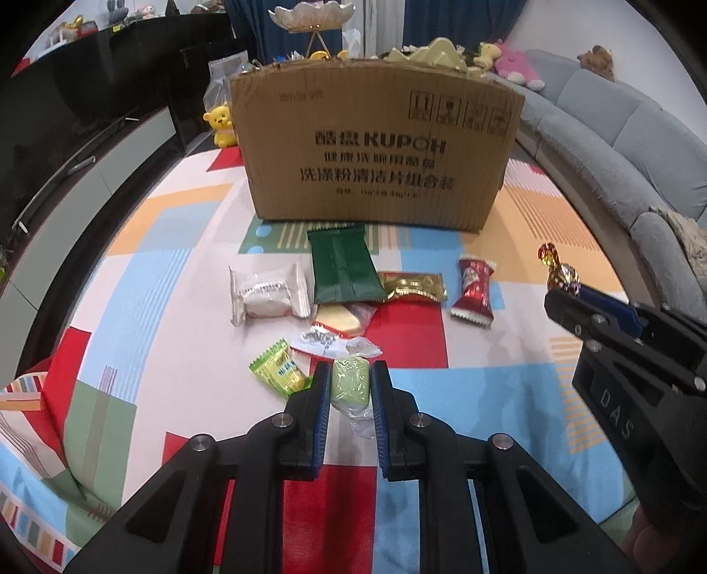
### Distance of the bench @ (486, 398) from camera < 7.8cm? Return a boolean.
false

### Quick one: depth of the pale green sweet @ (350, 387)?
roughly 11.4cm

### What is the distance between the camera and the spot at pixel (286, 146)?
roughly 19.3cm

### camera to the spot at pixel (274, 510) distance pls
roughly 4.6cm

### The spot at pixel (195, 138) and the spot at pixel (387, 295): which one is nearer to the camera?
the spot at pixel (387, 295)

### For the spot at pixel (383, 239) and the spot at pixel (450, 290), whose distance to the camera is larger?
the spot at pixel (383, 239)

